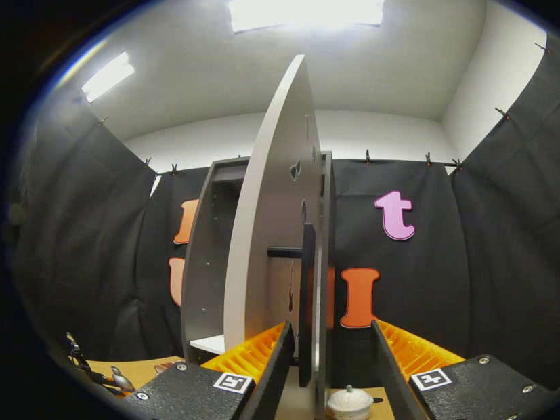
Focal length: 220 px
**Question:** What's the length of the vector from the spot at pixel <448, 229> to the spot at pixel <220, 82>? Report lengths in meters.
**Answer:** about 2.352 m

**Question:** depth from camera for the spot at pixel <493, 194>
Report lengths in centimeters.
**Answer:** about 55.2 cm

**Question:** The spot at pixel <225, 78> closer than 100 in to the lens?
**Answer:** yes

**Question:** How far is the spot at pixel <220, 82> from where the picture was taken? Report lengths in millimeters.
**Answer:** about 1800 mm

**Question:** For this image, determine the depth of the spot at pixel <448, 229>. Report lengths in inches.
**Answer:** about 28.9 in

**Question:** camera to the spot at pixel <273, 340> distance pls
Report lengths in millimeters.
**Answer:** about 122 mm

